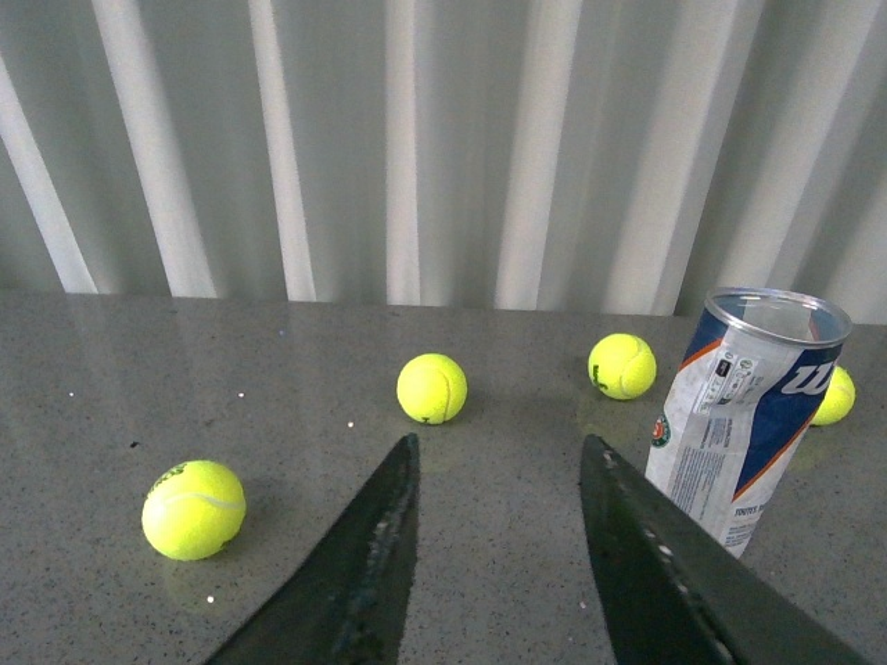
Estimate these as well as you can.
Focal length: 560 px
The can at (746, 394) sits 269 mm from the gripper's fingertips.
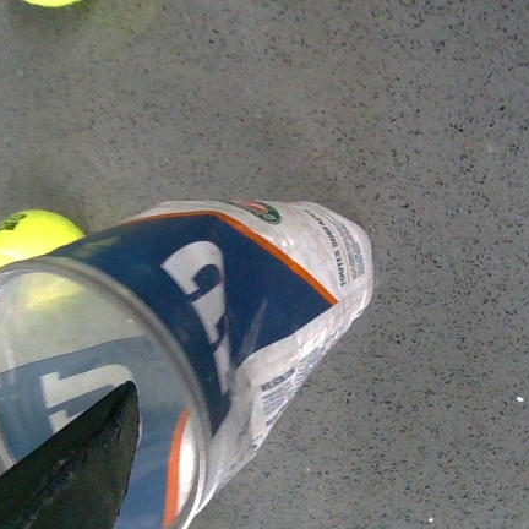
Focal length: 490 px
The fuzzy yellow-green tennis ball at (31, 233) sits 280 mm from the gripper's fingertips.
